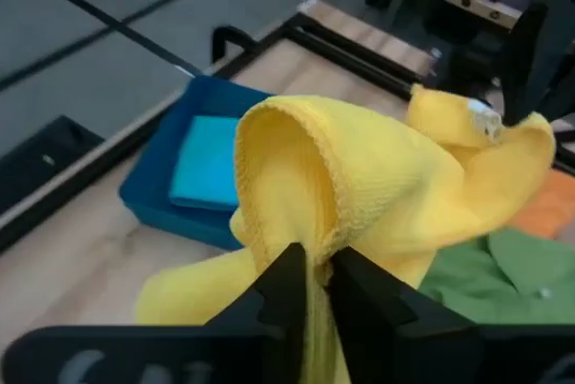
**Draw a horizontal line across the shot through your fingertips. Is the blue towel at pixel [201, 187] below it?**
No.

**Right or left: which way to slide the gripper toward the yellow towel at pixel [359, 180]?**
Pretty sure it's right.

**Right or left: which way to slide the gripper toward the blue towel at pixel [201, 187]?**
Pretty sure it's left.

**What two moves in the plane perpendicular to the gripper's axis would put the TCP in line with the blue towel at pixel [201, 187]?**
Move 124 millimetres left and 97 millimetres down.

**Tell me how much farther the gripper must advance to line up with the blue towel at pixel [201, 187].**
Around 360 millimetres to go.

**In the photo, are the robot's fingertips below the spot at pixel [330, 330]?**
No.

